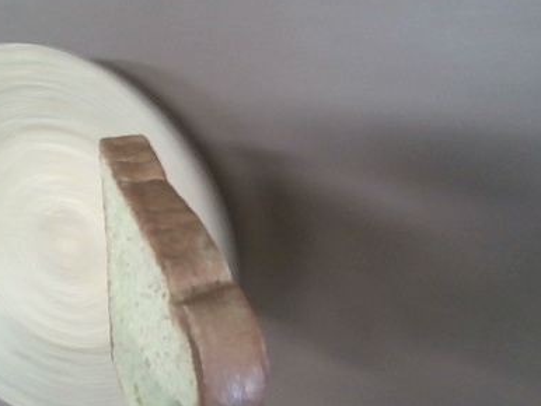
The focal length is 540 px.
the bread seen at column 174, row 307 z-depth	0.156 metres
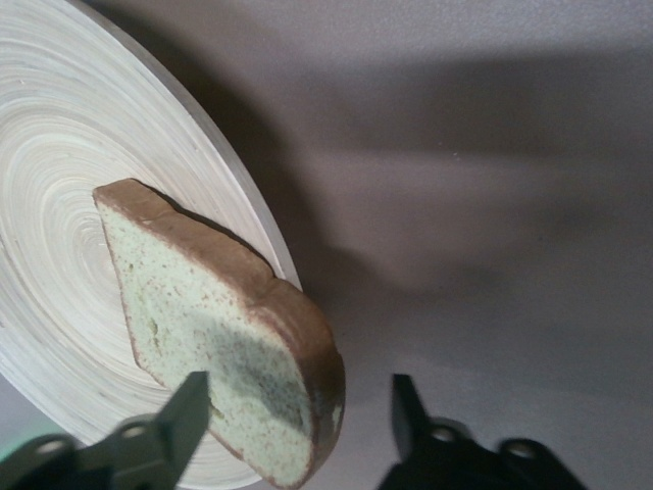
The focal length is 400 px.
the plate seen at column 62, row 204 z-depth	0.229 metres
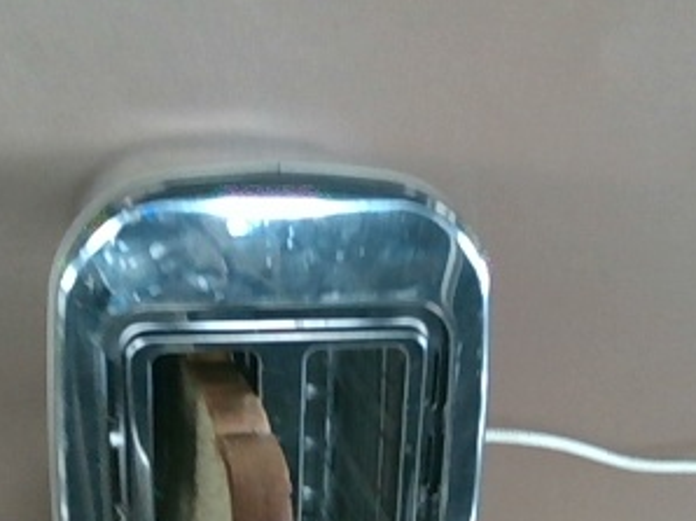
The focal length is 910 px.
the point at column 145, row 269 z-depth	0.287 metres
